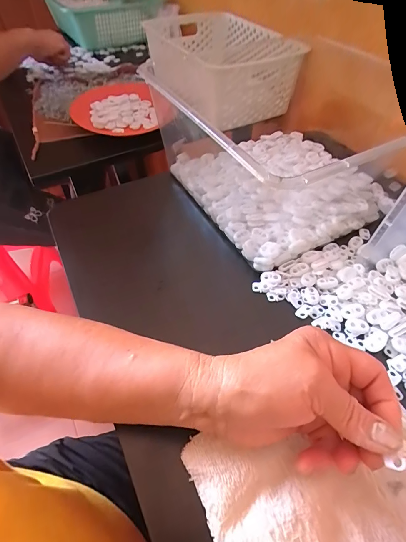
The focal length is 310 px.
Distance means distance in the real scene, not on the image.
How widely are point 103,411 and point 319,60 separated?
2.006ft

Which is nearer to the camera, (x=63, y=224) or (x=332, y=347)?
(x=332, y=347)

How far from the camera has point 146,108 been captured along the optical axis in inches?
23.95

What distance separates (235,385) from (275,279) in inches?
6.92

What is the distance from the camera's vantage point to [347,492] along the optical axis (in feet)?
0.71

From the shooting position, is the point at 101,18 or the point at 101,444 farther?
the point at 101,18

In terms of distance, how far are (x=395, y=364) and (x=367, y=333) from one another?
0.04 m

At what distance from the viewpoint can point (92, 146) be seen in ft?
1.84

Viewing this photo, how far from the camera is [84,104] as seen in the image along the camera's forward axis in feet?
1.98

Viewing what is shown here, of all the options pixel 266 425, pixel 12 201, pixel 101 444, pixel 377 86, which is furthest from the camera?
pixel 12 201

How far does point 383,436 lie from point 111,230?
416mm

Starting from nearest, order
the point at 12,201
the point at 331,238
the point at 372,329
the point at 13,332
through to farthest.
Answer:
the point at 13,332
the point at 372,329
the point at 331,238
the point at 12,201

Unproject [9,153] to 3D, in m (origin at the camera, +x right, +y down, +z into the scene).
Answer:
(-0.485, -0.294, 0.781)

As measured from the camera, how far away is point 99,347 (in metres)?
0.24

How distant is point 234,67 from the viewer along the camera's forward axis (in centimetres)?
48.1

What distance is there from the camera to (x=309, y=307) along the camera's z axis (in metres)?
0.33

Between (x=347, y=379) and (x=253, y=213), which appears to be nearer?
(x=347, y=379)

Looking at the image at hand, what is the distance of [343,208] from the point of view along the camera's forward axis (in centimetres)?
40.1

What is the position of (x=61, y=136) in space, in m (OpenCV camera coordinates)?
(-0.250, -0.238, 0.550)

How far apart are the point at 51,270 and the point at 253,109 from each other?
1.07 meters

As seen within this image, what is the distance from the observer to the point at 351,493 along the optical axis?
8.58 inches

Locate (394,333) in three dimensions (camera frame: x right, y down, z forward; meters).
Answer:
(0.187, 0.061, 0.304)

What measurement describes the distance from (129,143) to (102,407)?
17.10 inches
